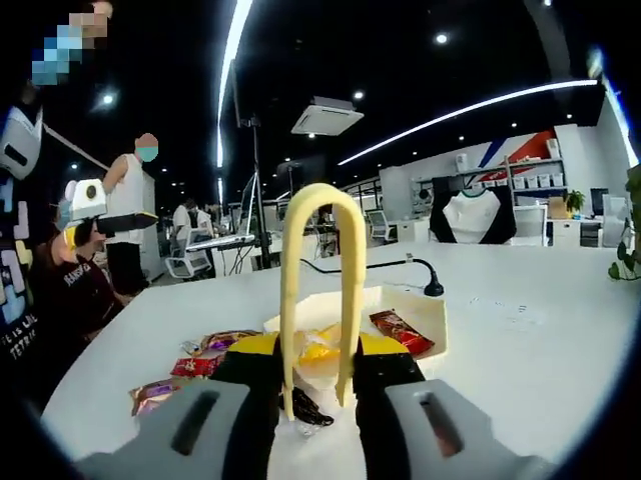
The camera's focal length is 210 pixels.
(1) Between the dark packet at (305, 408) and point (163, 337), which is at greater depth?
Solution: point (163, 337)
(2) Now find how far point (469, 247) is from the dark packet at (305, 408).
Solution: 818 mm
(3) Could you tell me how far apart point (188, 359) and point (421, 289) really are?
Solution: 386 mm
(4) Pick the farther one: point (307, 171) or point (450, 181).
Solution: point (450, 181)
